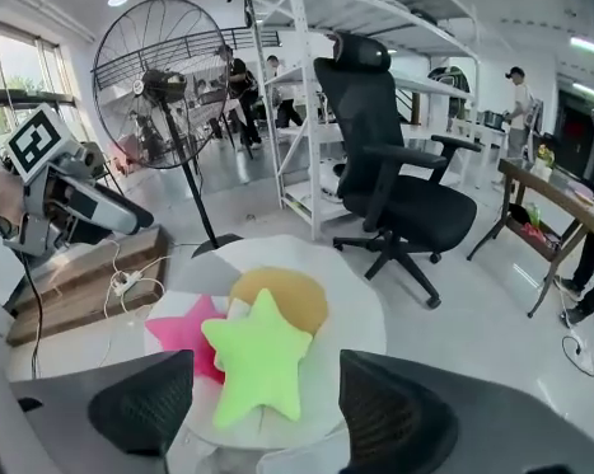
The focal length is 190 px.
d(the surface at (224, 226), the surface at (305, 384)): 137.3 cm
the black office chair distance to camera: 56.8 cm
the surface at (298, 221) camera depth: 152.5 cm
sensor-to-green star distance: 39.8 cm
